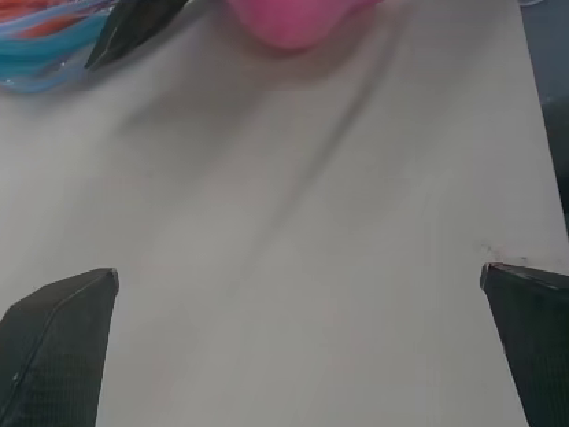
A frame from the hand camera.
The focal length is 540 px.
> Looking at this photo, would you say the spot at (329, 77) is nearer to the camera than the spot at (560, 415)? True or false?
false
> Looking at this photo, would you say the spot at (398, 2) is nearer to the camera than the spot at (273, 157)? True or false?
false
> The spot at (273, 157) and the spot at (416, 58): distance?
0.103 m
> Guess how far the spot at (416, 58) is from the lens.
0.314 m
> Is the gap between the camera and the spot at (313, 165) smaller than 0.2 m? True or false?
false
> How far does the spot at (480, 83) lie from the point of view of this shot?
0.305 m
